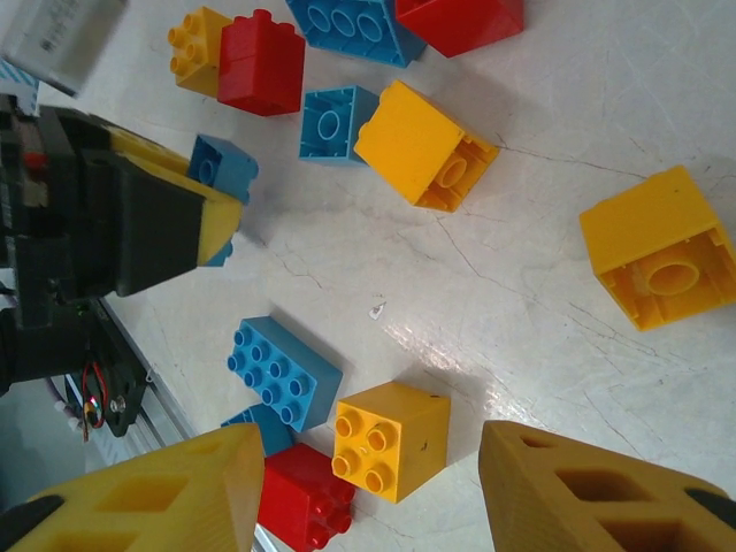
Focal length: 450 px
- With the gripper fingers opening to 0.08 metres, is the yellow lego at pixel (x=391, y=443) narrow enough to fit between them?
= yes
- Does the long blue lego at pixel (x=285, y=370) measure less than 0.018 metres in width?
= no
